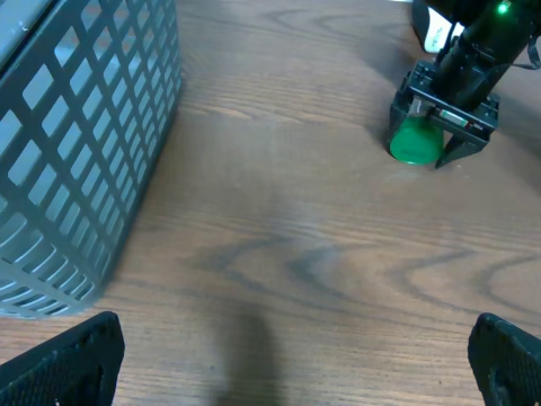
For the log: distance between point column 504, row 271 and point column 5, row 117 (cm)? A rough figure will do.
48 cm.
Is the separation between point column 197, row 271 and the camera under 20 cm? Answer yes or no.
No.
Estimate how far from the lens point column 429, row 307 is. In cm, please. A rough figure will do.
39 cm.
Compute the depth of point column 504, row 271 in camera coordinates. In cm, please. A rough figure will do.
41 cm.
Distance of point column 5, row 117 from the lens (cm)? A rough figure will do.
19 cm.
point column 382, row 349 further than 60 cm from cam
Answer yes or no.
No.
